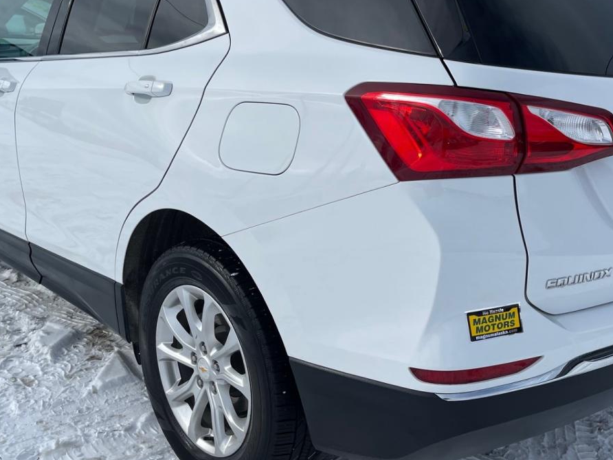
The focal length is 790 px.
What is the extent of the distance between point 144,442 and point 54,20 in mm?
1735

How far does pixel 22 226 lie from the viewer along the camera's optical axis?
3464 millimetres

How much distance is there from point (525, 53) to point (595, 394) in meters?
0.89

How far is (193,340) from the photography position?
8.29ft

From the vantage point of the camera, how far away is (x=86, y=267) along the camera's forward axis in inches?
119

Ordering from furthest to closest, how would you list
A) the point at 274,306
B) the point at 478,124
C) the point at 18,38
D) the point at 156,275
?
the point at 18,38, the point at 156,275, the point at 274,306, the point at 478,124

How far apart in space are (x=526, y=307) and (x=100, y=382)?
6.69 ft

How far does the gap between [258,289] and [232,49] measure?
707mm

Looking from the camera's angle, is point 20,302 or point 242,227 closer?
point 242,227

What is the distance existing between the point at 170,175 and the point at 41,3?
4.95ft

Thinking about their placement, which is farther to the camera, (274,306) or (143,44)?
(143,44)

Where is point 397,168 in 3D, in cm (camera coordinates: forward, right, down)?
(184, 21, -14)

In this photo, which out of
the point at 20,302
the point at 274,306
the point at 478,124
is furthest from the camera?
the point at 20,302

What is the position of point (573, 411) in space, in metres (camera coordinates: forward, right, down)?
(2.04, 0.68, 0.46)

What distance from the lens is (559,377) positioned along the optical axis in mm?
1951

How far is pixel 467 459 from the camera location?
2.79 metres

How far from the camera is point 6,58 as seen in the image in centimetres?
358

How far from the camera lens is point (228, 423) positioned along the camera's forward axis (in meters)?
2.50

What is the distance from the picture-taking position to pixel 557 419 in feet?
6.68

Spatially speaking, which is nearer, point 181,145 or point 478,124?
point 478,124

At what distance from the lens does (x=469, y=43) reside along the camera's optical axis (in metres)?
1.86

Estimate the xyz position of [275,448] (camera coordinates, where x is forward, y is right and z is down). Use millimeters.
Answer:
(2290, -87, 616)

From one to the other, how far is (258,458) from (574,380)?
0.92m
